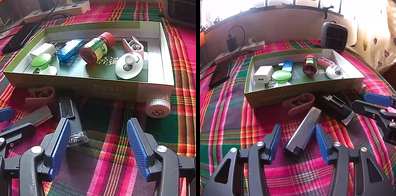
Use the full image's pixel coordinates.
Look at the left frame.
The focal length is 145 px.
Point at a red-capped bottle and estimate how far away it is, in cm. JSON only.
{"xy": [96, 47], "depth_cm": 20.7}
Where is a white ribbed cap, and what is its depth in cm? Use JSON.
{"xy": [158, 107], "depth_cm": 13.3}
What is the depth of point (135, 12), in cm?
36.6
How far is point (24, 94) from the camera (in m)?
0.208
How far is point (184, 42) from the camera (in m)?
0.231
